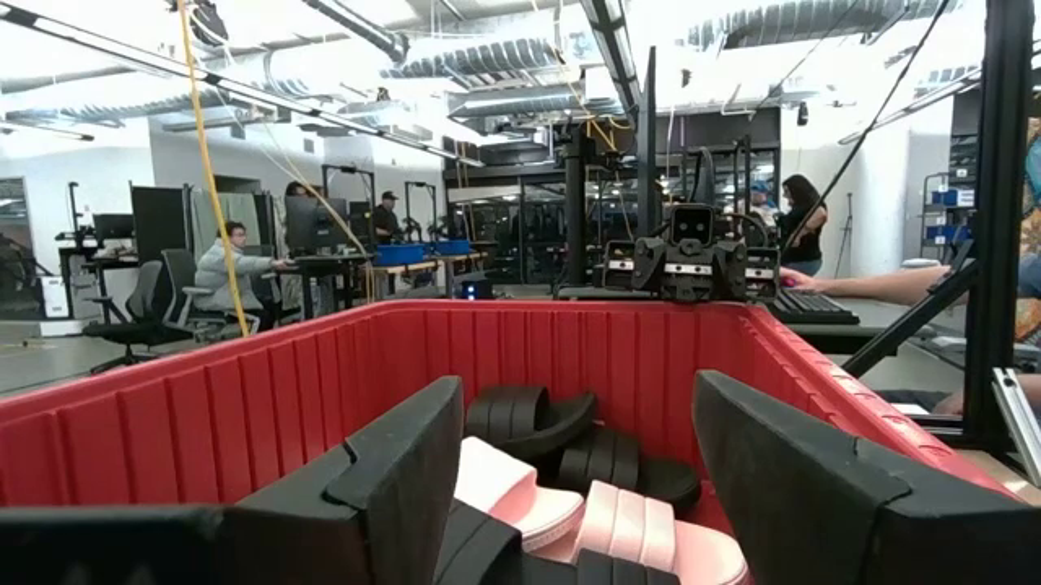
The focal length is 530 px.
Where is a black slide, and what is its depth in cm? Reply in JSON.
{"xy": [602, 457], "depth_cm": 52.3}
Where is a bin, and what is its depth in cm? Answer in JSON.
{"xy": [182, 429], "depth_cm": 35.6}
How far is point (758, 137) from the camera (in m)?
5.812
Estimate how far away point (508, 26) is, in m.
4.171
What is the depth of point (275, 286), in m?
5.231
